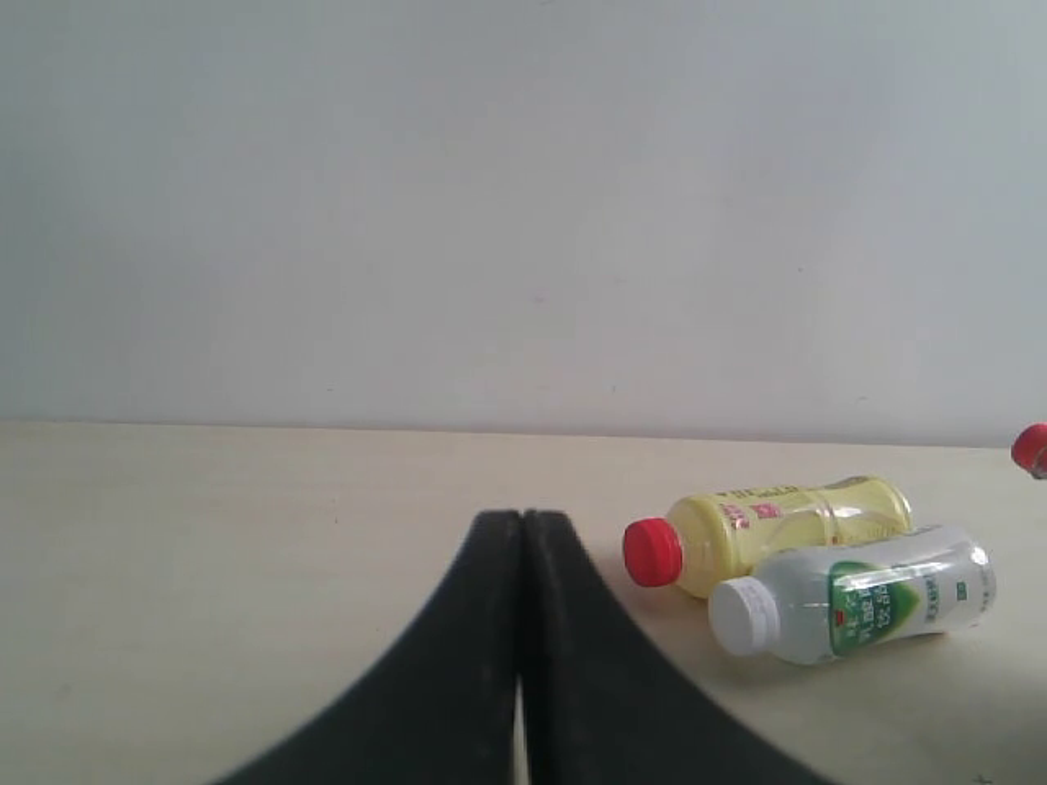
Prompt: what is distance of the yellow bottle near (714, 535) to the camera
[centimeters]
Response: 48.9 cm

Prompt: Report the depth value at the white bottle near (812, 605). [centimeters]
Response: 43.6 cm

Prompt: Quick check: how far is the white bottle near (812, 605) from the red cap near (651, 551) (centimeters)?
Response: 9.5 cm

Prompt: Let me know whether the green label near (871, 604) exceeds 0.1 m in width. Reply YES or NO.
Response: NO

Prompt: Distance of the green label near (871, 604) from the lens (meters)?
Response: 0.446 m

